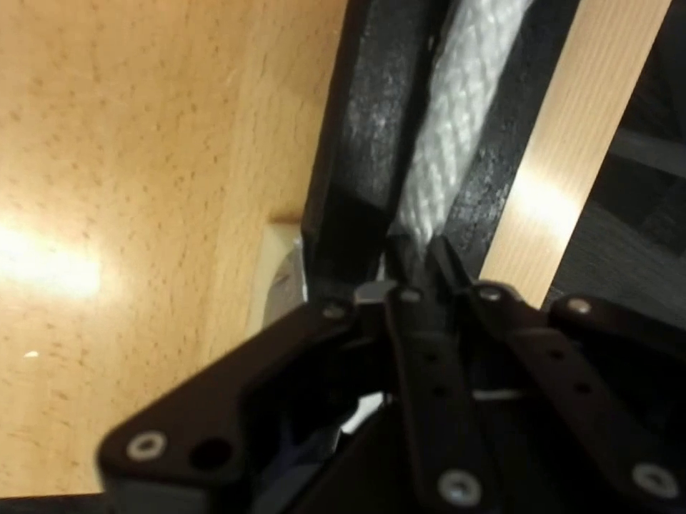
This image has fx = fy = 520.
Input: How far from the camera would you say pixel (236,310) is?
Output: ~244 millimetres
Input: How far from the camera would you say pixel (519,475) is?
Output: ~78 millimetres
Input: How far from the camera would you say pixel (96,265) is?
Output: ~219 millimetres
